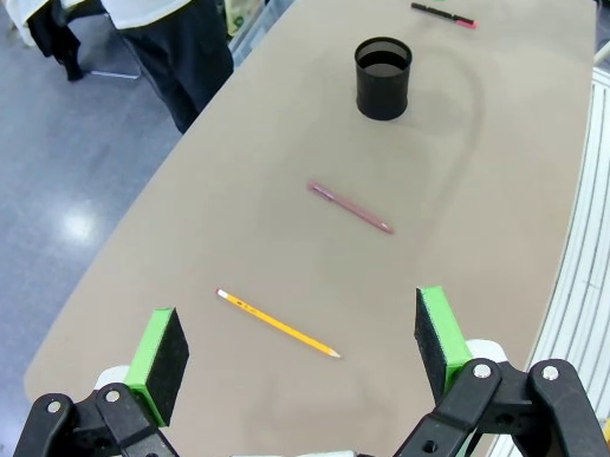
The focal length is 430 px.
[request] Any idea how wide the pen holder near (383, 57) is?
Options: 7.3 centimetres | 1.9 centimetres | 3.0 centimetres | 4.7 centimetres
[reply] 7.3 centimetres
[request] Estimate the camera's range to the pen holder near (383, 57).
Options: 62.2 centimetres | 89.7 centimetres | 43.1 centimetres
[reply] 62.2 centimetres
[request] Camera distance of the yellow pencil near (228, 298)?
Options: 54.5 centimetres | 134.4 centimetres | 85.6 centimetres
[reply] 54.5 centimetres
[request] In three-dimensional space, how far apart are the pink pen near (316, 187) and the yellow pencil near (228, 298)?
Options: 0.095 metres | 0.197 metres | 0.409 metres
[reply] 0.197 metres
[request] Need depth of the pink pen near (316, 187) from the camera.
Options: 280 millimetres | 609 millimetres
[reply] 609 millimetres
